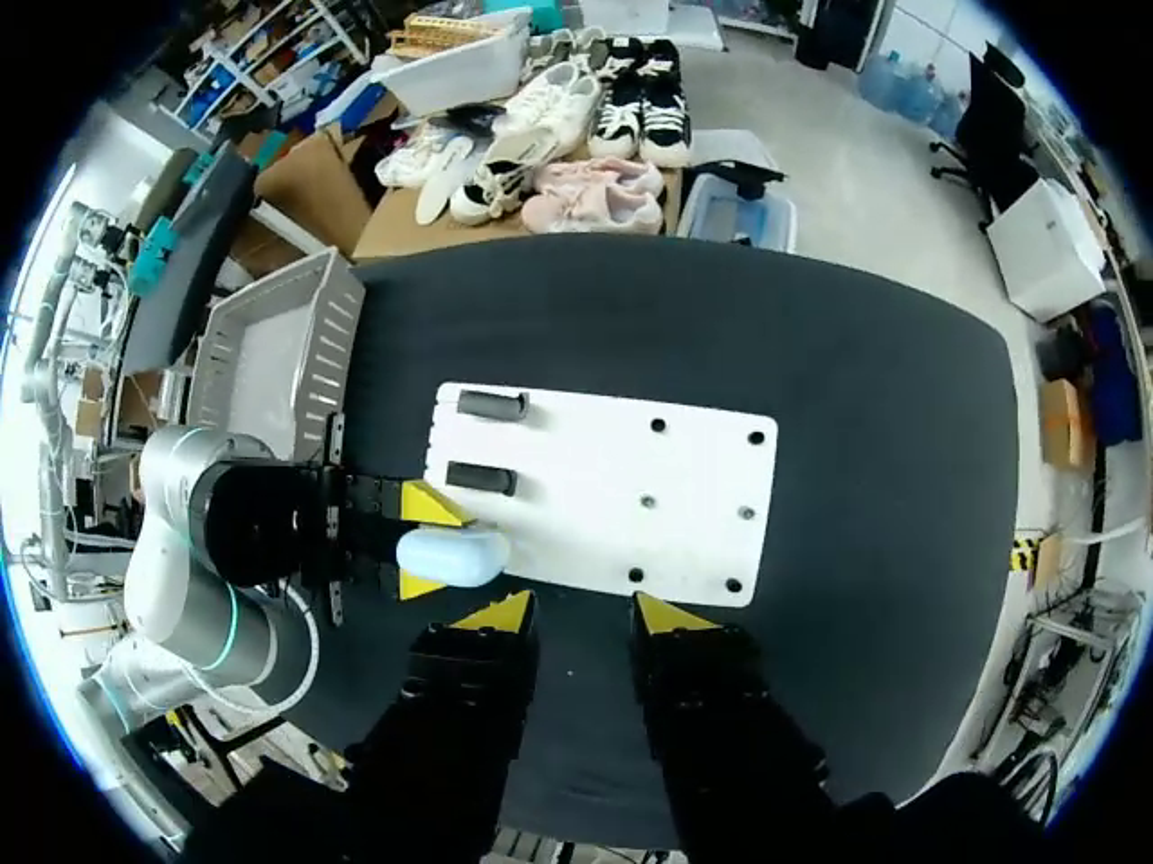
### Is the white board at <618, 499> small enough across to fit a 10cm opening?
No

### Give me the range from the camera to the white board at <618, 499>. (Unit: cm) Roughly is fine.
30

